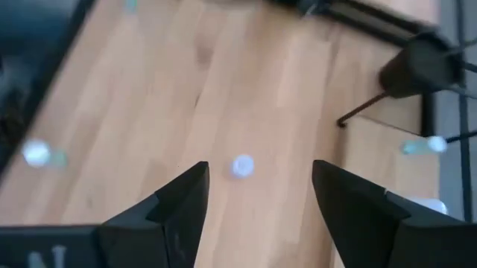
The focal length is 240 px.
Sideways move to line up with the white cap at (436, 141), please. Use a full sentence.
The left/right gap between the gripper fingers and the white cap at (436, 141) measures 31.9 cm to the right.
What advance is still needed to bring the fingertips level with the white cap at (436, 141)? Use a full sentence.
Looking down the gripper's axis, the fingertips are behind the white cap at (436, 141) by 27.3 cm.
